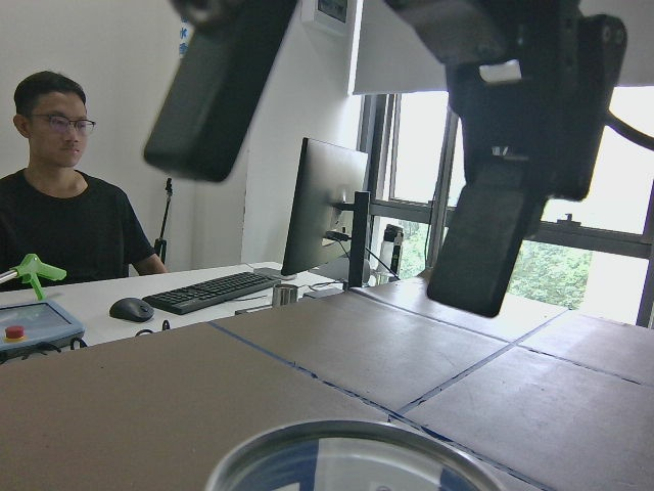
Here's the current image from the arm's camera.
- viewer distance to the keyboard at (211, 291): 1.32 metres.
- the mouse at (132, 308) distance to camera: 1.10 metres.
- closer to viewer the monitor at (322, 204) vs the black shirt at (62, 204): The monitor.
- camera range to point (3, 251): 1.32 metres.
